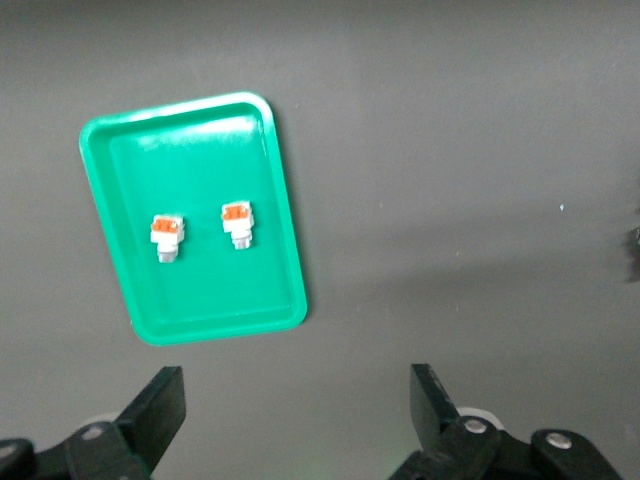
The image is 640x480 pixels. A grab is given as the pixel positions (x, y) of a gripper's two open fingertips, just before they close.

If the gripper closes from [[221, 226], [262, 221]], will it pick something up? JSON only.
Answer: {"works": true}

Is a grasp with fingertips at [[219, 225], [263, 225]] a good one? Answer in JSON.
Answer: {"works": true}

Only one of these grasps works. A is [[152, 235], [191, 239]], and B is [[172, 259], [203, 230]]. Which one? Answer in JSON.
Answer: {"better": "A", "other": "slips"}

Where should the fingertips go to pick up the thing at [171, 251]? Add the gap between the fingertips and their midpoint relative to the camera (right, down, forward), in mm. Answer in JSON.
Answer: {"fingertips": [[169, 266], [174, 206]], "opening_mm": 90, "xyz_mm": [-218, -10, 559]}

